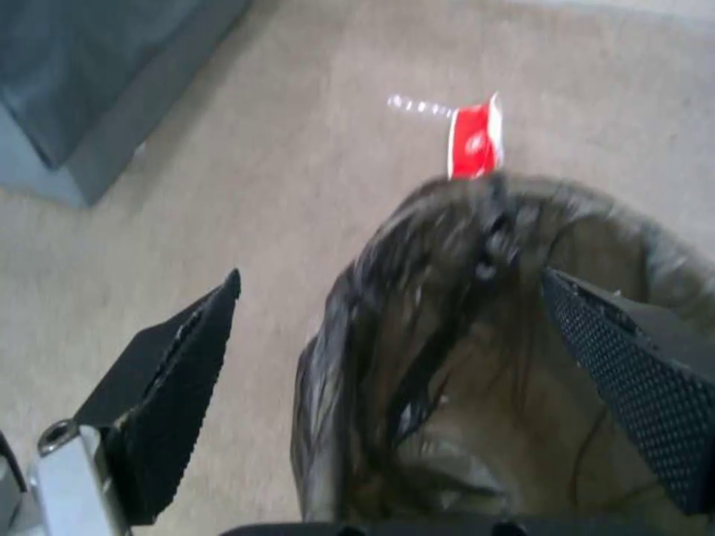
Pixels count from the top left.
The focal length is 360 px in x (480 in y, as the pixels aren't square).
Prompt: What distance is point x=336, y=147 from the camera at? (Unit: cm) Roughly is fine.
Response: 63

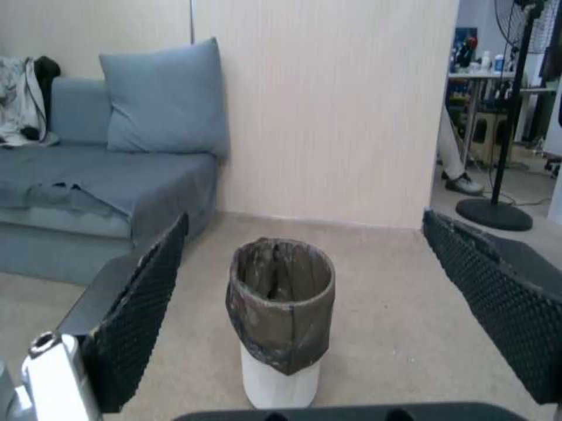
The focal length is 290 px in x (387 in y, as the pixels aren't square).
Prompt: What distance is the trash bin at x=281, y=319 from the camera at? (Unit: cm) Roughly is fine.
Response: 57

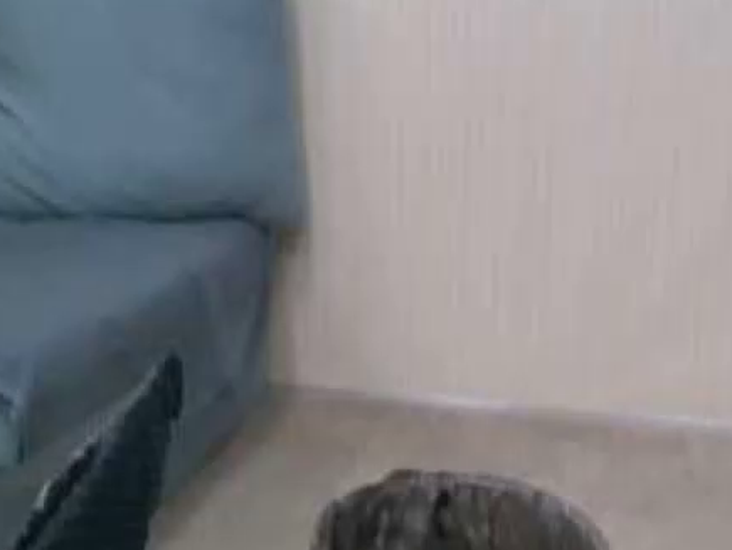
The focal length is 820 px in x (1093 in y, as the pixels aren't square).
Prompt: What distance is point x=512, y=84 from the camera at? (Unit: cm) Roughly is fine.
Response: 155

